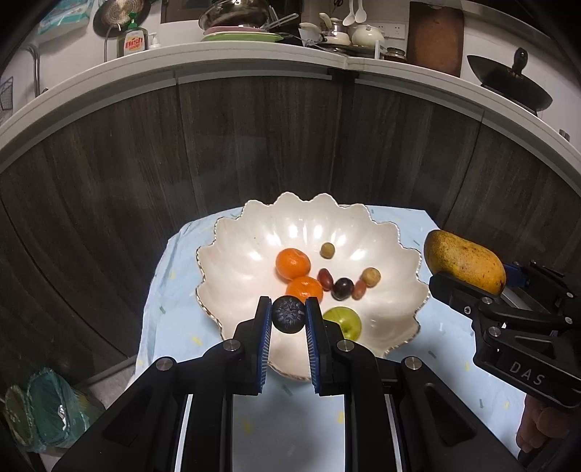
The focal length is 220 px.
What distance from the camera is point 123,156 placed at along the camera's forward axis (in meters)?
0.28

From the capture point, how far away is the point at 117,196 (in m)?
0.31

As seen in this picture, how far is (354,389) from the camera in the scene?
5.6 centimetres

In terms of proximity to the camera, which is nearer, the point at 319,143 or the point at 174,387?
the point at 174,387

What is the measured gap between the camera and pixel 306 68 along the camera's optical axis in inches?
15.77

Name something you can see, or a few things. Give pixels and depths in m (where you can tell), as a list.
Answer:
- green apple (343, 321)
- small dark wrinkled fruit (289, 314): 0.112 m
- white counter (254, 55)
- soap bottle (133, 42)
- white scalloped bowl (232, 269): 0.291 m
- mango (463, 261): 0.110 m

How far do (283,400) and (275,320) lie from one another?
145 mm

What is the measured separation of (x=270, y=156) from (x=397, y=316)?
0.43m

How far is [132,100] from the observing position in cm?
23.7

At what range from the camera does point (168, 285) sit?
0.935ft

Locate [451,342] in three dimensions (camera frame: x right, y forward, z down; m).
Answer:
(0.231, 0.228, 0.135)

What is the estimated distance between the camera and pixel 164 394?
0.05 metres

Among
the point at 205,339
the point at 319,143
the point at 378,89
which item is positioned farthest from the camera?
the point at 319,143

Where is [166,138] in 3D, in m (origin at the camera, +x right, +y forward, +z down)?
(-0.215, 0.320, -0.191)

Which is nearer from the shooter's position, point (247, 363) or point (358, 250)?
point (247, 363)

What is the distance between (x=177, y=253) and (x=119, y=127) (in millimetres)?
243

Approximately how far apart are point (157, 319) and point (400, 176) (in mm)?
593

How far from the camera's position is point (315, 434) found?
0.16 meters
